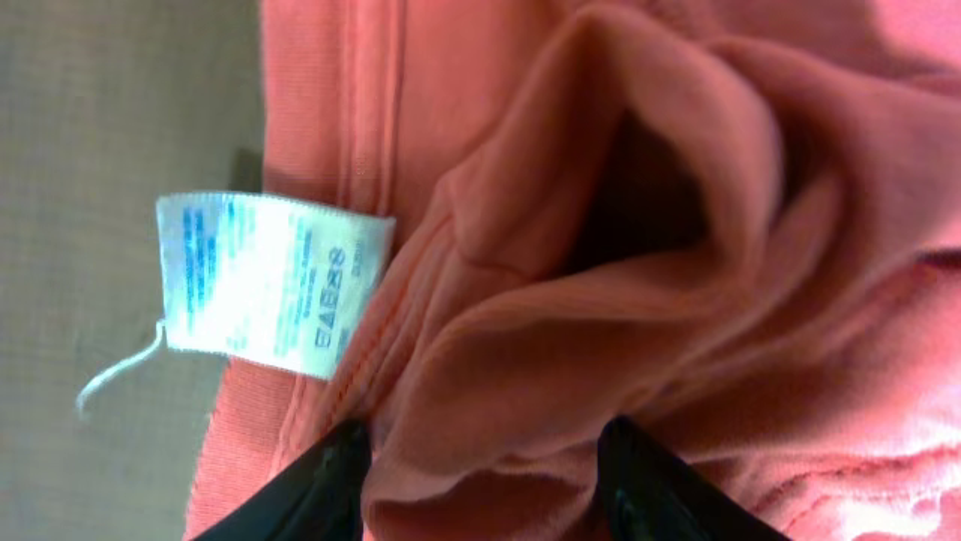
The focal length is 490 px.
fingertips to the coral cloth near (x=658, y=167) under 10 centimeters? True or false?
True.
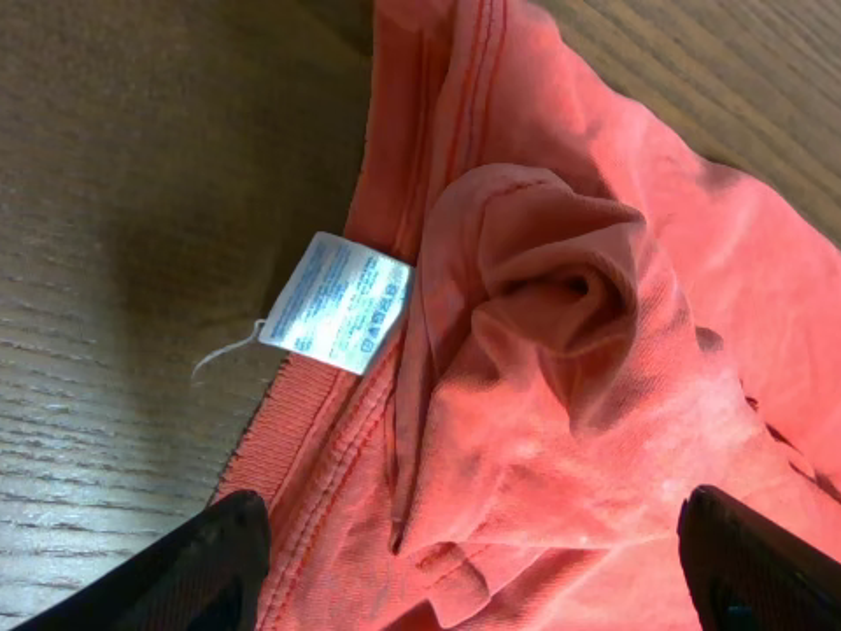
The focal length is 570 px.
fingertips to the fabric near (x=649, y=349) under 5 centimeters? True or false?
False.
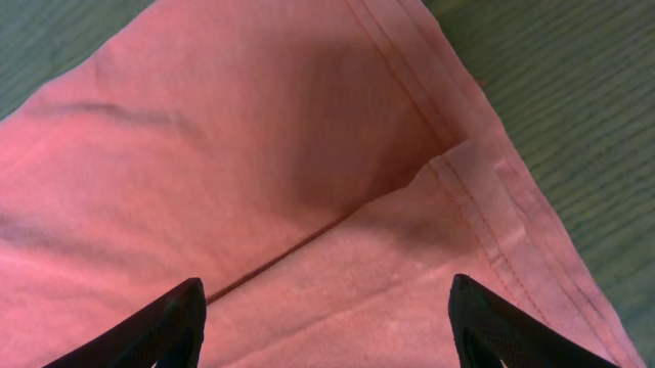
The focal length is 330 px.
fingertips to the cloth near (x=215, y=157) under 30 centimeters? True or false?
True.
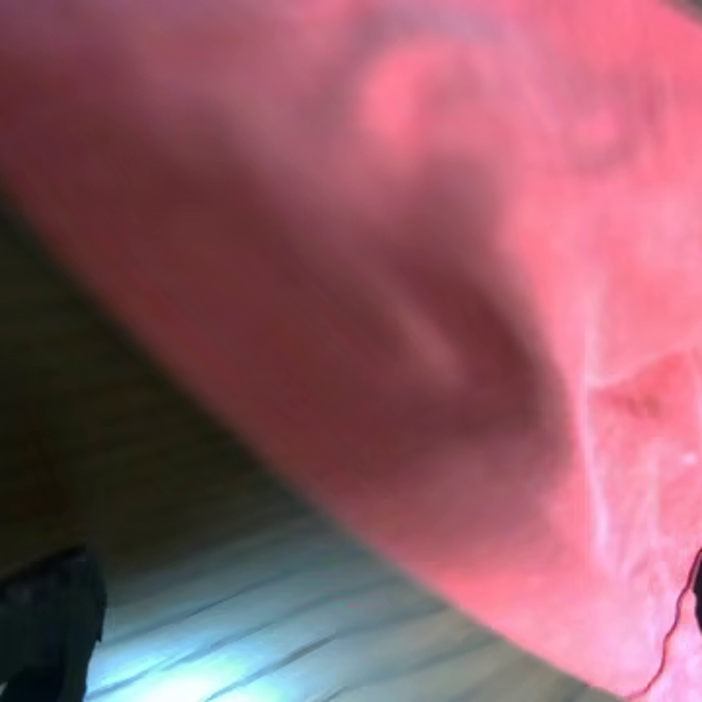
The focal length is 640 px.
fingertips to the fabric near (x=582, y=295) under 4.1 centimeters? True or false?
False.
